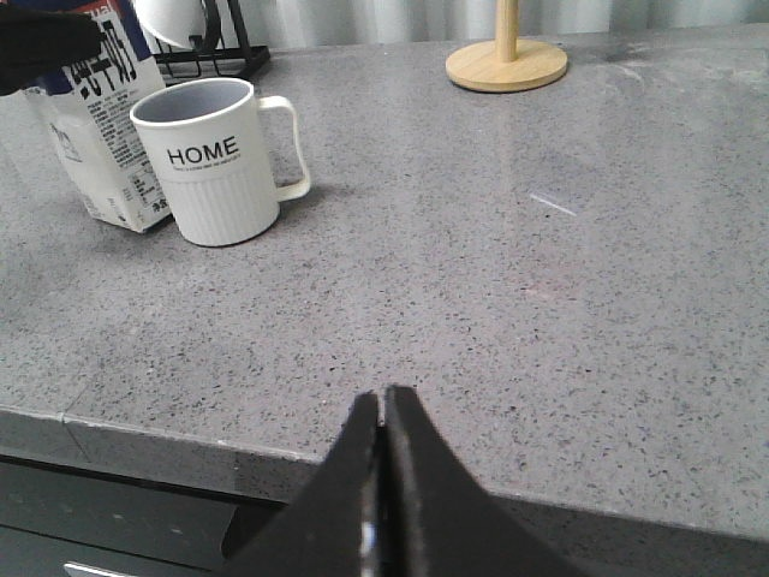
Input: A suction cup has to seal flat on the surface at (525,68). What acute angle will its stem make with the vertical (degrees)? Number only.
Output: 2
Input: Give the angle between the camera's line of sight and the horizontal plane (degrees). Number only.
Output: 38
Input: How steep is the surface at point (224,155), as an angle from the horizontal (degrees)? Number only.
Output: 89
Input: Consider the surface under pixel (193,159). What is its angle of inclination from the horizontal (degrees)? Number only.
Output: 88
